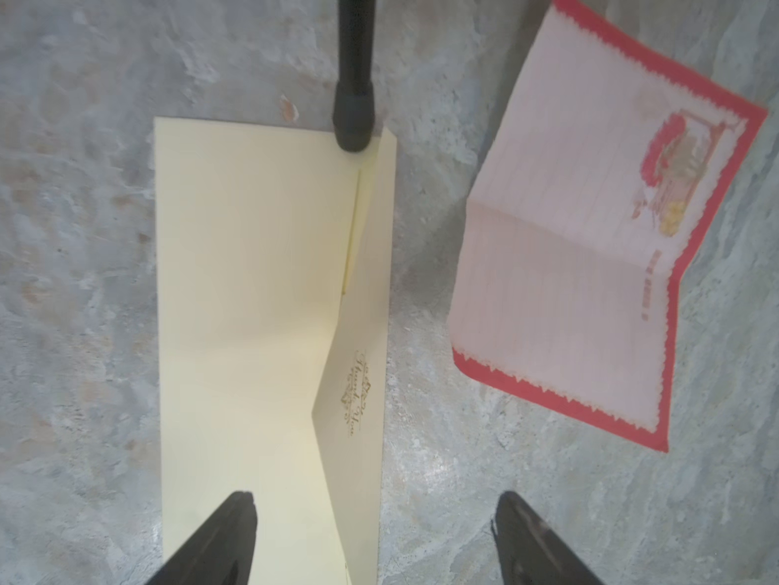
With respect to the gripper, is the envelope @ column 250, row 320 located on the left or on the right?
Answer: Left
How far away from the fingertips is the letter paper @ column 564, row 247?
Answer: About 0.155 m
Tool tip moves 0.15 m along its heading. Still short of the envelope afterwards?
Answer: No
In the camera's picture, would you move the gripper up or down to point at the envelope?
Answer: Up
